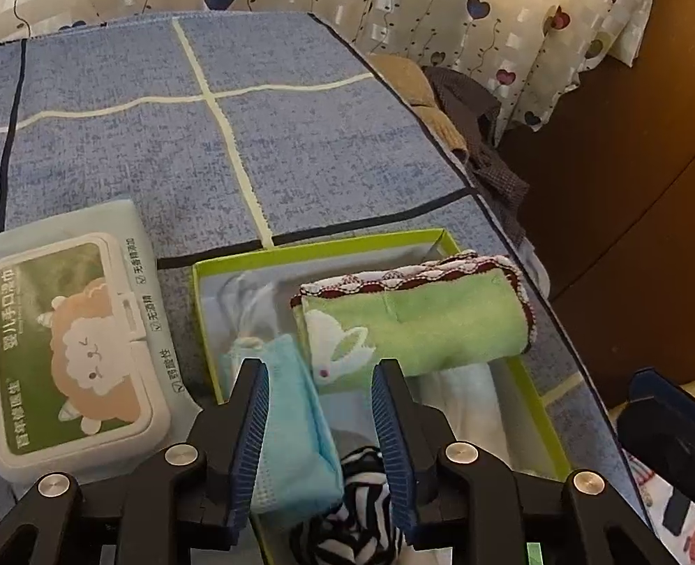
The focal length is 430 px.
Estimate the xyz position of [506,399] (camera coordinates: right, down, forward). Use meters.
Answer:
(0.089, 0.065, 0.220)

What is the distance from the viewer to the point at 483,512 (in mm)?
64

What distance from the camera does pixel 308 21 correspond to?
424 millimetres

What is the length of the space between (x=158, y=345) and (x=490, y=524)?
118 mm

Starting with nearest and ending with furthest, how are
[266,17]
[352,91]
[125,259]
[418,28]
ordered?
[125,259] → [352,91] → [266,17] → [418,28]

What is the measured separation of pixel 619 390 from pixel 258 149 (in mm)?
1023

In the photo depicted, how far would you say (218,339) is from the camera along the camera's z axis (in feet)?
0.678

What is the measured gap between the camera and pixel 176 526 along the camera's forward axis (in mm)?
61

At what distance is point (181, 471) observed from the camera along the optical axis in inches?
2.85

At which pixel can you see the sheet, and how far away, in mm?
(109, 130), 264 mm

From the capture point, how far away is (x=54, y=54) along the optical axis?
0.955 ft

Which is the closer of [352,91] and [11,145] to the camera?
[11,145]

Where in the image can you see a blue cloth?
(298,423)

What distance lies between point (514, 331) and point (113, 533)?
18.8 centimetres

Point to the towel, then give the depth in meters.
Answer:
(416, 325), 0.199 meters

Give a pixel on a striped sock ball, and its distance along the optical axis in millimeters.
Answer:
(354, 522), 159 millimeters

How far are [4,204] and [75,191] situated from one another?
0.052m

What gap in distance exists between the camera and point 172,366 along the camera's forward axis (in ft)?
0.439

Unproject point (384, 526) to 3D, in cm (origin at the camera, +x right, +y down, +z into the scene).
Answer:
(1.7, 10.4, 16.2)

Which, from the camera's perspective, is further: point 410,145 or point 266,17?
point 266,17

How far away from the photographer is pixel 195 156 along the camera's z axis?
0.272 m
